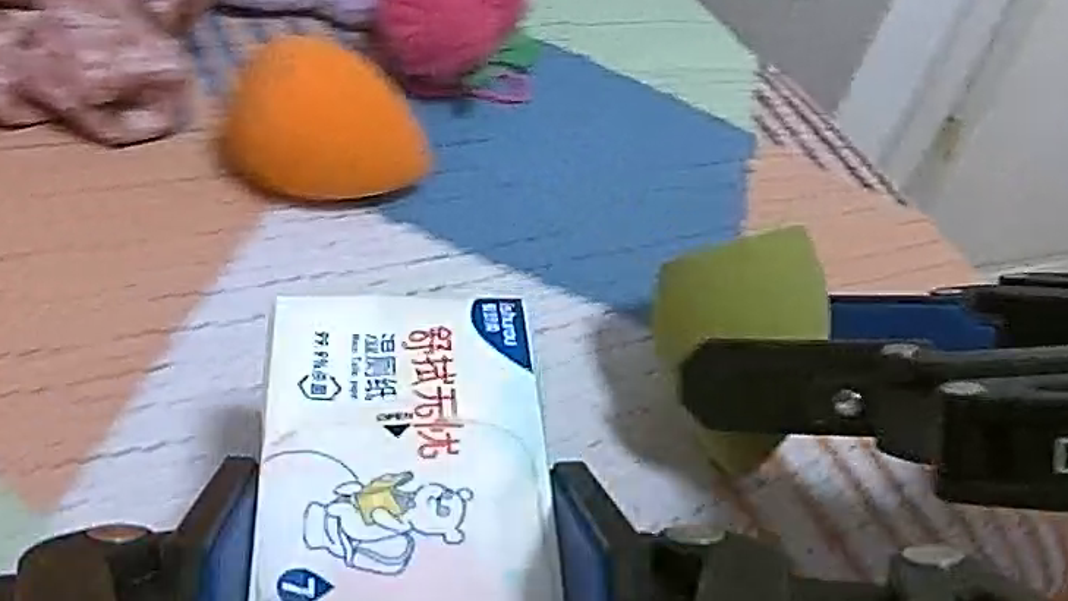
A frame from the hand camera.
Which of the orange sponge near column 327, row 128 or the white tissue pack near column 403, row 499 could a straight wire from the camera reach using the shorter length?
the white tissue pack
Moving the white tissue pack near column 403, row 499 and the orange sponge near column 327, row 128 only sideways so that one eclipses the other as seen from the camera, which does the eclipsing, the orange sponge near column 327, row 128 or the white tissue pack near column 403, row 499?
the white tissue pack
If the photo were rotated 360 degrees, which side would the orange sponge near column 327, row 128 end up on, left or right?
left
